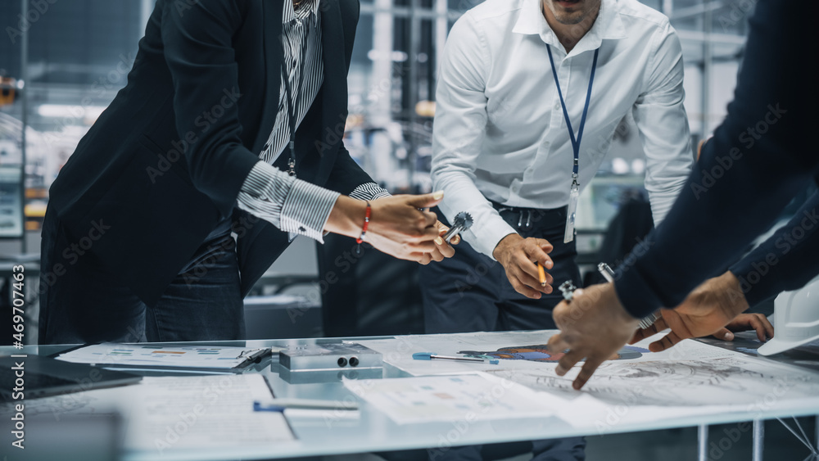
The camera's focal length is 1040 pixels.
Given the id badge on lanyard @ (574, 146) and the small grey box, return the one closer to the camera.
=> The small grey box.
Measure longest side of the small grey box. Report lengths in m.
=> Roughly 0.15m.
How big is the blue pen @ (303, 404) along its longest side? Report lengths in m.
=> Roughly 0.13m.
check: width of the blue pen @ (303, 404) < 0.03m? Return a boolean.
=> True
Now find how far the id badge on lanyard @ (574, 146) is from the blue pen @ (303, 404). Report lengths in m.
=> Roughly 1.05m.
